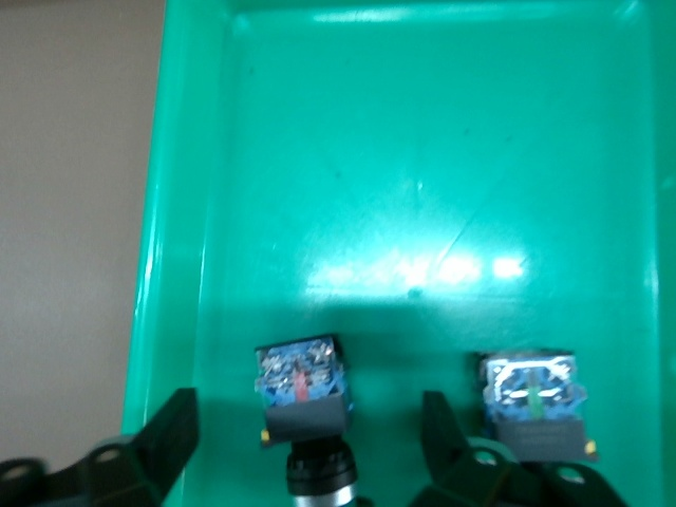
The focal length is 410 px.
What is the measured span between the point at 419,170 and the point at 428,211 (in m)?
0.021

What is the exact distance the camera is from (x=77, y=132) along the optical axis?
22.3 cm

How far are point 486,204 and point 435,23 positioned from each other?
0.097 metres

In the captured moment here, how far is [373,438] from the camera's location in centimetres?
18.6

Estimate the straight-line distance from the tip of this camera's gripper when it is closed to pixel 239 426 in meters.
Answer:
0.053

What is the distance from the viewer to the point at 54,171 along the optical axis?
0.729ft

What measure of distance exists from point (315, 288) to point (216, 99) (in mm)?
112

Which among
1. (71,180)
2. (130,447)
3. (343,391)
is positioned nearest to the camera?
(130,447)

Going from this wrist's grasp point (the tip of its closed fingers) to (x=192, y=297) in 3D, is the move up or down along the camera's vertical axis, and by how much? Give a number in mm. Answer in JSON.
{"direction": "up", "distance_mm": 39}

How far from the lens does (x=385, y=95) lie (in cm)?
20.4

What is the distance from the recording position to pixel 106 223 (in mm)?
215

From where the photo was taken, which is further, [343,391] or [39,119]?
[39,119]

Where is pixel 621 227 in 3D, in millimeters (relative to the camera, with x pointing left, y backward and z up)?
(-127, -183, 13)

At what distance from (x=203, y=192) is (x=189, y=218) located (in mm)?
16

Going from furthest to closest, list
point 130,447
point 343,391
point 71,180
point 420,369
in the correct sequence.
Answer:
point 71,180, point 420,369, point 343,391, point 130,447

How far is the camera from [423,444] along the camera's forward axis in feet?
0.475

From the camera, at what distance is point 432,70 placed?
0.203 metres

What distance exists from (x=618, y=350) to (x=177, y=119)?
22.6 centimetres

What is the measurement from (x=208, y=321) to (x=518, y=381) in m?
0.142

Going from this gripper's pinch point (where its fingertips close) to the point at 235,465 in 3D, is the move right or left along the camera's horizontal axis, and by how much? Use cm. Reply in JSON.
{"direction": "left", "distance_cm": 3.9}

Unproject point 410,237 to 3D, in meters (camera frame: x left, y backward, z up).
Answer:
(-0.033, -0.195, 0.009)

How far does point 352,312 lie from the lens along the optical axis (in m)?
0.194

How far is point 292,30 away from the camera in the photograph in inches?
8.44

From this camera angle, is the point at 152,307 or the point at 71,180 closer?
the point at 152,307

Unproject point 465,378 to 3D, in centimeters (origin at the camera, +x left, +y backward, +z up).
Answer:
(-5.6, -18.4, -5.6)

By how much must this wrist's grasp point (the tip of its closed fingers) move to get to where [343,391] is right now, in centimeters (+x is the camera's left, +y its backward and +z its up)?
(-1.2, -0.3, 0.4)

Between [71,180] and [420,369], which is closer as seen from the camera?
[420,369]
